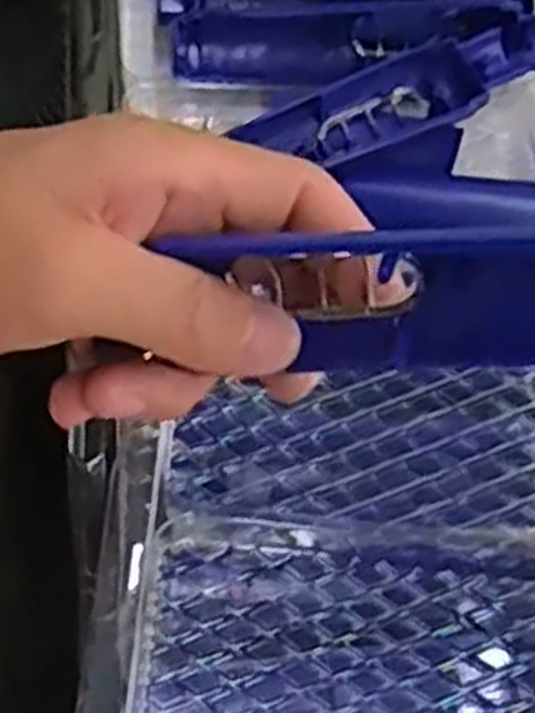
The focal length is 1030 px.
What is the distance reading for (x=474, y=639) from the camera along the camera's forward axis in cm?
35.7

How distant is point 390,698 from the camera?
347mm

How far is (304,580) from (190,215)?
0.503 feet

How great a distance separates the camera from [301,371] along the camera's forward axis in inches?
10.78

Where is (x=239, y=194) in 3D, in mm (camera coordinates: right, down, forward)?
(-8, -41, 267)

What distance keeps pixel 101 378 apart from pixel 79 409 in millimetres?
12

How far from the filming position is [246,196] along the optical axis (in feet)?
0.879

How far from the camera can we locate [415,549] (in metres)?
0.370

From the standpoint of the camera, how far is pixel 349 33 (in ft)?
1.572

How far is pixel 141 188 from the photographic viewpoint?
0.846 feet

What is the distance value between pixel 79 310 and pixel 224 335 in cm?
3.7

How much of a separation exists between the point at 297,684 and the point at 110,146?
7.54 inches

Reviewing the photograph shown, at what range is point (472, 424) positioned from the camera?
396 mm

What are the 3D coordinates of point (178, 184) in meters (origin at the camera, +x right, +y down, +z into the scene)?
(-0.023, -0.043, 0.260)

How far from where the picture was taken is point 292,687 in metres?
0.345

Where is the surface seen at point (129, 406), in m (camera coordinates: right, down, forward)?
(-0.037, 0.014, 0.275)
